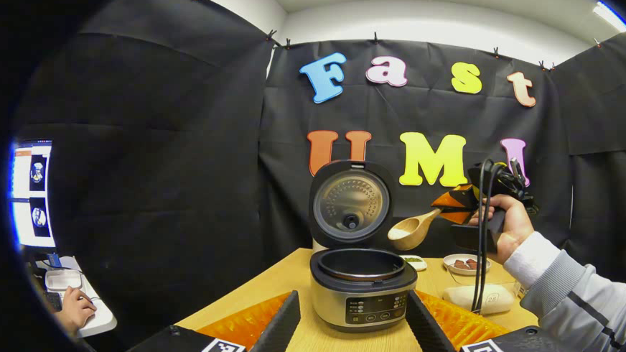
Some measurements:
(1) Which is the more faraway one, the spot at (391, 196) or the round silver-and-black rice cooker at (362, 289)?
A. the round silver-and-black rice cooker at (362, 289)
B. the spot at (391, 196)
Solution: B
(2) How far is the round silver-and-black rice cooker at (362, 289) from the spot at (460, 42)?
A. 699 mm
B. 1519 mm
Solution: B
(3) Work out whether the spot at (330, 126) or the spot at (351, 197) is the more distant one.
A. the spot at (330, 126)
B. the spot at (351, 197)
Solution: A
(4) Roughly how much farther back than the spot at (517, 232) is the spot at (227, 139)?
A. 174 mm
B. 772 mm
C. 367 mm
Solution: B
(5) Roughly how far is the spot at (330, 126) from the spot at (227, 139) in the actual scene?
A. 729 mm
B. 489 mm
Solution: B
(6) How far away does the spot at (262, 270) sit from the point where this was shot?
A. 1662 mm
B. 2536 mm
C. 1089 mm
Solution: C
(7) From where this photo was taken, how far away is the spot at (460, 42)?
A. 1780 mm
B. 950 mm
Solution: B
(8) How far from the spot at (517, 232) is the spot at (351, 197)?
A. 409 mm
B. 267 mm
C. 175 mm
Solution: A
